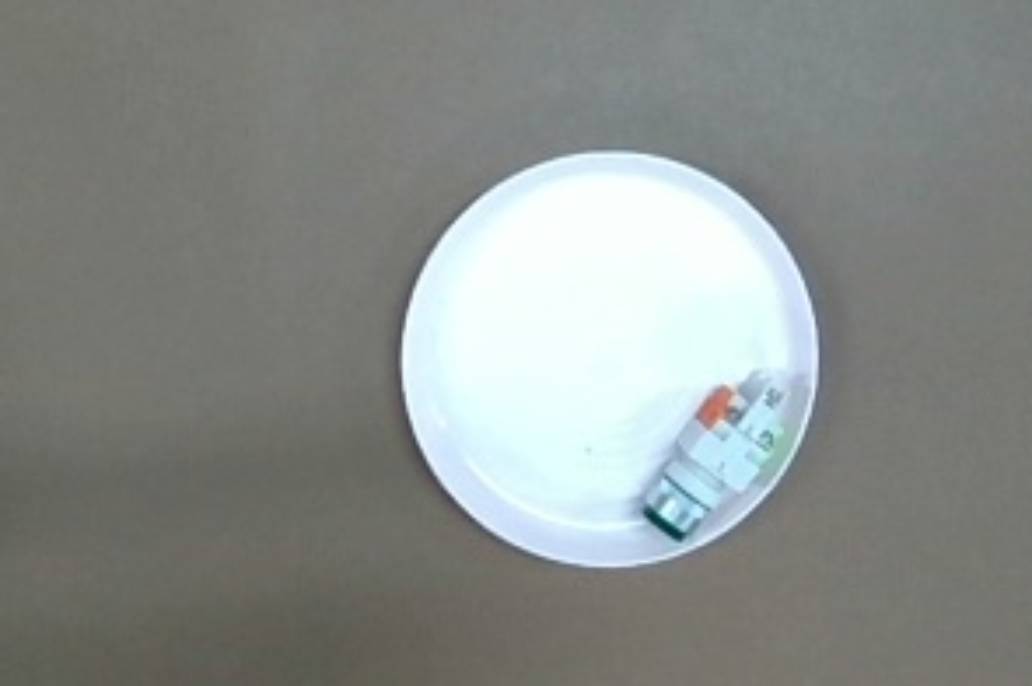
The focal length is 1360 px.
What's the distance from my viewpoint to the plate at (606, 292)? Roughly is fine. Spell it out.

Sixty-one centimetres.

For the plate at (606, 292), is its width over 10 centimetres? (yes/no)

Yes.

